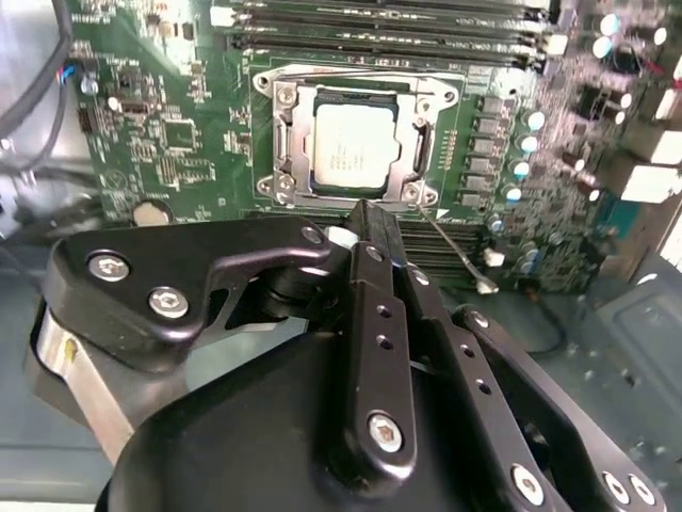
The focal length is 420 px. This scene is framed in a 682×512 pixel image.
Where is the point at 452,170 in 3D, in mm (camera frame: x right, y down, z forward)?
(63, -46, 234)

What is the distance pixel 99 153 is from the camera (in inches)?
9.06

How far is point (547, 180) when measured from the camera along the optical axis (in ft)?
0.78

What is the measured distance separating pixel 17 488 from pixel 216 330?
0.404ft

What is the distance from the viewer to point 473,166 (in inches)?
8.92

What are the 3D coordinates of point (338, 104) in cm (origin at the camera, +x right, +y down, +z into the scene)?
(0.0, -7.4, 20.9)

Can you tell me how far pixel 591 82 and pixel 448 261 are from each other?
12.1 cm

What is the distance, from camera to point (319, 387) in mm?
74

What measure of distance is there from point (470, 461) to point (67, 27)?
0.23m

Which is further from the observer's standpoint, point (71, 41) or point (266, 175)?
point (266, 175)

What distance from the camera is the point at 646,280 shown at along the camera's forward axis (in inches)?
8.81

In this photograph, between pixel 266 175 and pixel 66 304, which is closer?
pixel 66 304

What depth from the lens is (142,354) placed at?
0.07 m

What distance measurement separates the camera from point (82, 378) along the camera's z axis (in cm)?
7.1

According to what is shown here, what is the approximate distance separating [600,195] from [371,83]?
0.480ft

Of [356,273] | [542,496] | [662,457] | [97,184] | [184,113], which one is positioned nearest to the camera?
[542,496]

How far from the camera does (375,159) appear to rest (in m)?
0.22

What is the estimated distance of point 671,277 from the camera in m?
0.21

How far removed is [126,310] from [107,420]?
0.71 inches

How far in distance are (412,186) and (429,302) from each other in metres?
0.13

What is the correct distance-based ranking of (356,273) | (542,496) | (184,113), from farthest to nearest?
1. (184,113)
2. (356,273)
3. (542,496)

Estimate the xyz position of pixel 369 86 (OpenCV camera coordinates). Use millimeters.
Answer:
(15, -83, 209)

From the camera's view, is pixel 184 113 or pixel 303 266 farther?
pixel 184 113
